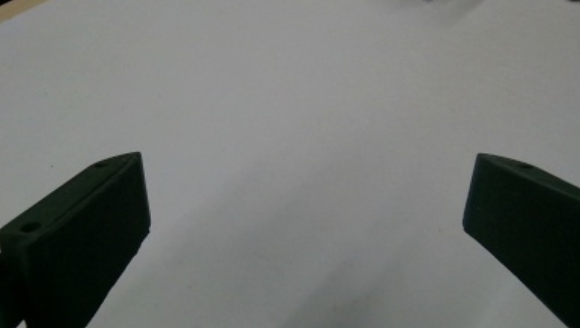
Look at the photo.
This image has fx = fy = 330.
Prompt: what's the real distance pixel 18,125 to pixel 464,166
Response: 300mm

Prompt: For my depth test, please say which of pixel 6,54 and pixel 18,125 is the farther object.
Response: Pixel 6,54

Prompt: Depth reading at pixel 464,166?
Response: 177mm

